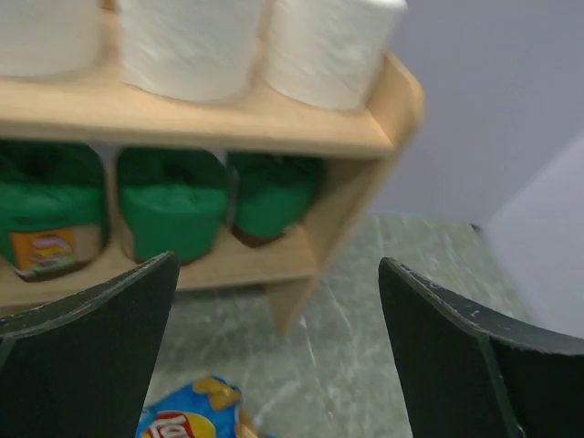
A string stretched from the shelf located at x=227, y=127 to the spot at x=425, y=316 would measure 9 inches.
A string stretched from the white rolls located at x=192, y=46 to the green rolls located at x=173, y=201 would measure 6 inches.
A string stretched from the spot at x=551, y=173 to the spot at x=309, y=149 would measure 34 inches.
